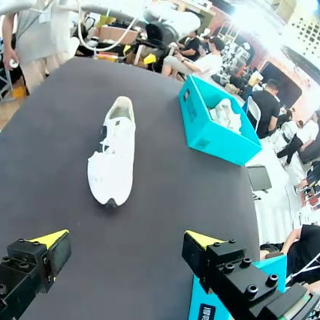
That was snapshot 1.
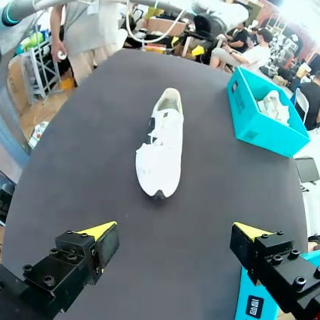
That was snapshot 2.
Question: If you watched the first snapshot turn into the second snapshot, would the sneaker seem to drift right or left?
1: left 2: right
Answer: 2

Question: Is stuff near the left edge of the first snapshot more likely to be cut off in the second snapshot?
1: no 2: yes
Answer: 1

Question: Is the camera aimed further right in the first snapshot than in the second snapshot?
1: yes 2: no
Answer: 1

